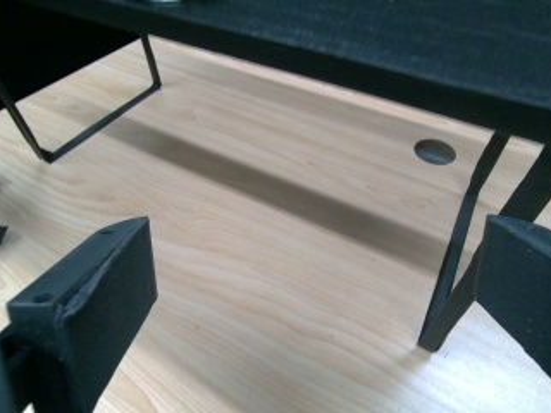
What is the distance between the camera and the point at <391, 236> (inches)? 14.3 in
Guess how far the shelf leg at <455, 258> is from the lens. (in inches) 13.3 in
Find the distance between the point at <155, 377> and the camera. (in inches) 10.9 in
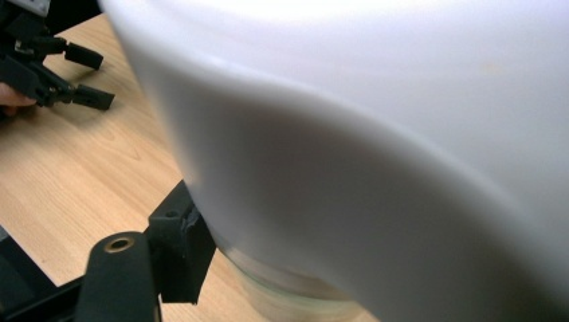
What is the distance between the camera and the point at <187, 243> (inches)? 2.9 in
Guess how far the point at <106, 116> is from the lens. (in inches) 13.8 in
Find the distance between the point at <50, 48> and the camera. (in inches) 13.7 in
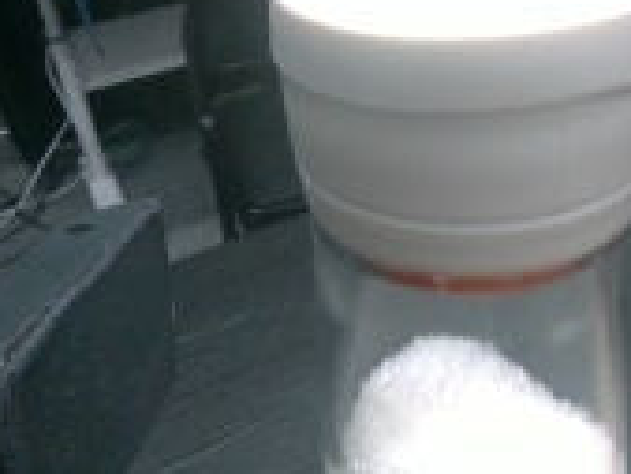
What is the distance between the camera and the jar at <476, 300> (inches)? 4.4 in
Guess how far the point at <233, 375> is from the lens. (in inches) 9.3 in
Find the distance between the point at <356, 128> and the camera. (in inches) 4.0 in
